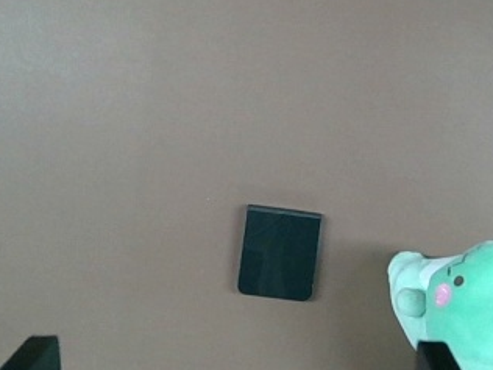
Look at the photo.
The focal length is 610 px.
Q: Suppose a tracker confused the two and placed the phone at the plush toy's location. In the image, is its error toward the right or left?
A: right
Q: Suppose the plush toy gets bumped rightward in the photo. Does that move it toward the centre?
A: no
